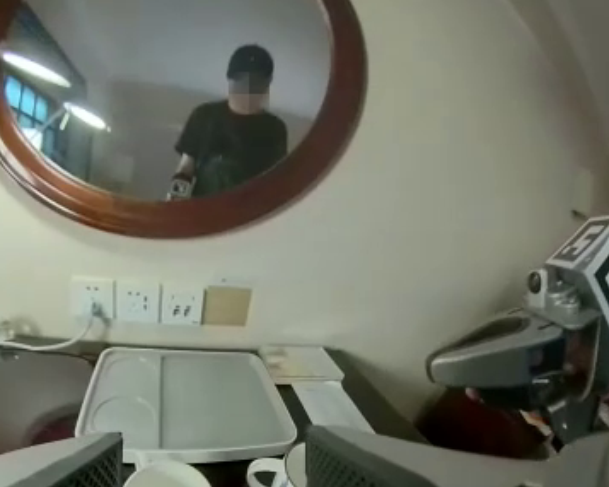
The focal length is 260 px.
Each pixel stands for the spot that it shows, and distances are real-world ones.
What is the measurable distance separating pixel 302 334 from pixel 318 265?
179 mm

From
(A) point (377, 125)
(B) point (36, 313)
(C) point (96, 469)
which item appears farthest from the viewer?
(A) point (377, 125)

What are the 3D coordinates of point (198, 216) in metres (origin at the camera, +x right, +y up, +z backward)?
(-0.191, 0.057, -0.456)

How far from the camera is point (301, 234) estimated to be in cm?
58.6

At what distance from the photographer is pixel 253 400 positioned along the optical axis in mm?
382

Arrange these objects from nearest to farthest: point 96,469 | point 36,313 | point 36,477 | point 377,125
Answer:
point 36,477 < point 96,469 < point 36,313 < point 377,125

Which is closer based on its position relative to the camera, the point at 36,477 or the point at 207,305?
the point at 36,477

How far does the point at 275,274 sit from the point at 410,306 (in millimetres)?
469

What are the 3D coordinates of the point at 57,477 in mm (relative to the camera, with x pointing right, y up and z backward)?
(-67, -67, -31)

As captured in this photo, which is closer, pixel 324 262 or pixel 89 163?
pixel 89 163

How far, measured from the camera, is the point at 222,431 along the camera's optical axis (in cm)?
29.5

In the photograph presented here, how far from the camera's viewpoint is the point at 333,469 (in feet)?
0.27

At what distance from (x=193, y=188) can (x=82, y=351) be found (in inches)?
15.72

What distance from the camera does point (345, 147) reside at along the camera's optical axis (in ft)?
1.96

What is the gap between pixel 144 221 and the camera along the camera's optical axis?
407 millimetres

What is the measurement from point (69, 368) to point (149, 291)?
0.22 meters

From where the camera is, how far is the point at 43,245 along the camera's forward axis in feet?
1.09

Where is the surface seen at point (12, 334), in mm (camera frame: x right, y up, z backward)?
(-566, -153, -272)

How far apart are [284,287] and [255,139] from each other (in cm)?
32.1

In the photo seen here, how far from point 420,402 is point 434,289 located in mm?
554

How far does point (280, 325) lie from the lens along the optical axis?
1.988ft

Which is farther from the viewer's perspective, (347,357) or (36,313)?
(347,357)

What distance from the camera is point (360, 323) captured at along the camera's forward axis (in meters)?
0.72
